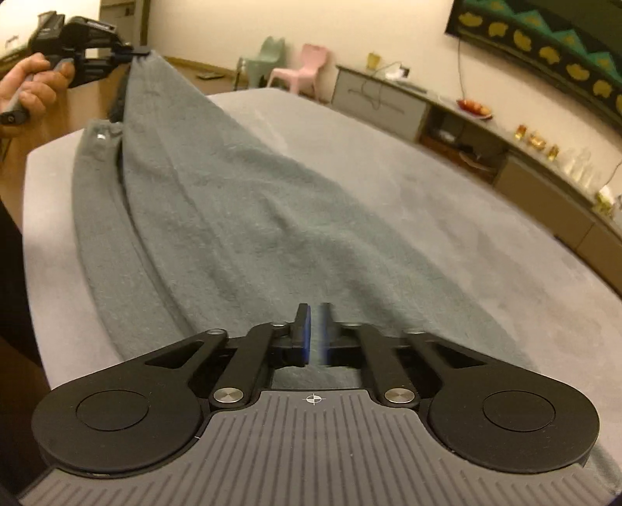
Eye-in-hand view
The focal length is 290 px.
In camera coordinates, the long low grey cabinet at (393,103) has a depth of 54.9 inches.
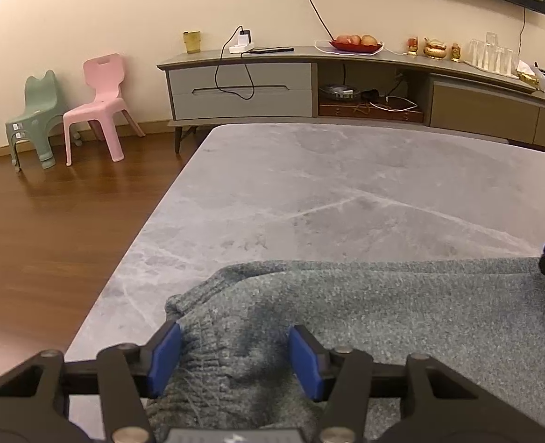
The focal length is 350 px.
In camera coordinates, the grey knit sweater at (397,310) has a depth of 6.3 inches.
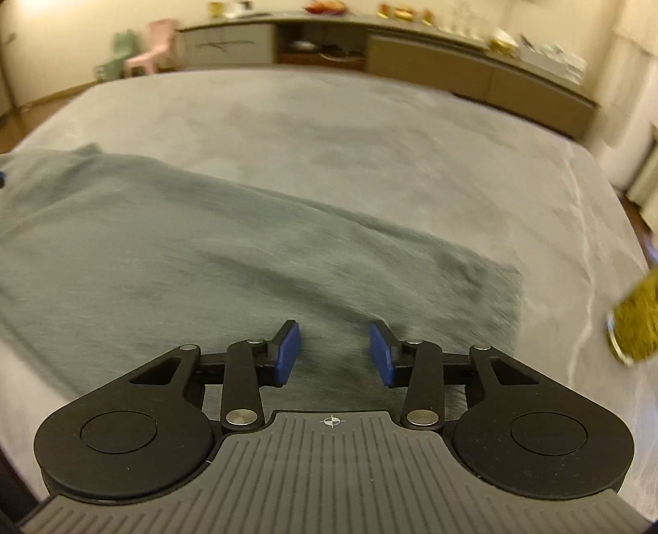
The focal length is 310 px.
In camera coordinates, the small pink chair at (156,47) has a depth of 58.1 inches.
